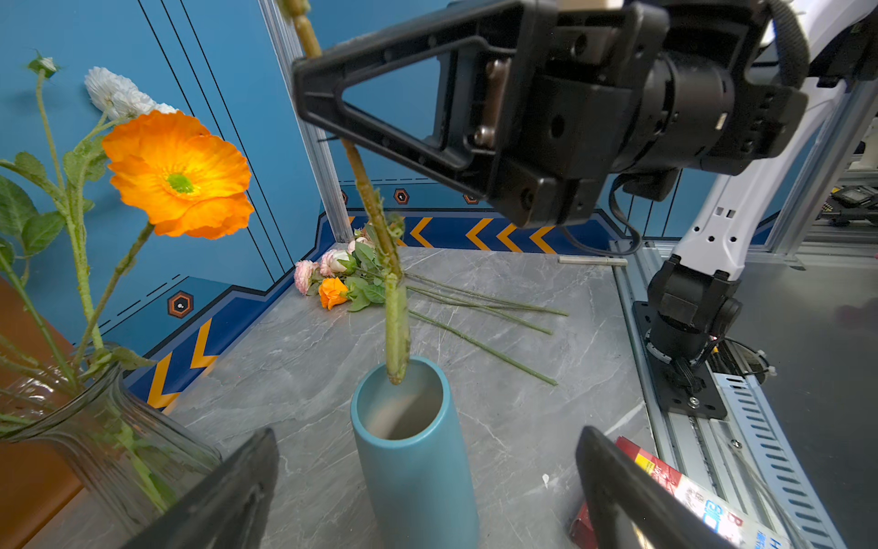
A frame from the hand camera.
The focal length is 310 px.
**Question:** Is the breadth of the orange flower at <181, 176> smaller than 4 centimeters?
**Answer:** no

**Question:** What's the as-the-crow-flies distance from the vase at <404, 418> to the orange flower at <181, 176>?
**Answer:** About 22.4 centimeters apart.

